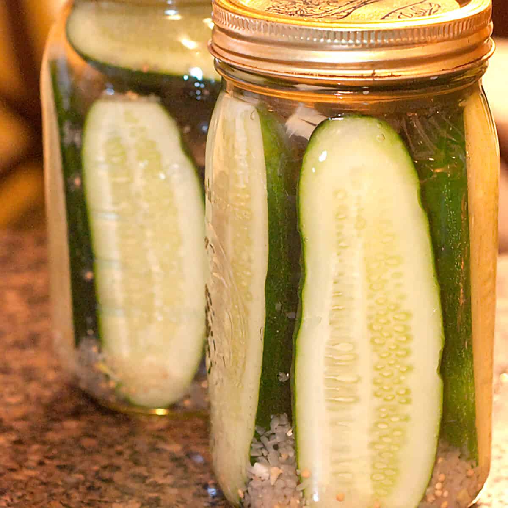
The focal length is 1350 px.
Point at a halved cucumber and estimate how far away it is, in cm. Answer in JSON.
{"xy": [236, 282], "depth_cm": 42.2}
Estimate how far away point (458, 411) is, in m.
0.422
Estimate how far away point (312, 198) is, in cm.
39.2
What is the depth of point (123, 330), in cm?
50.3
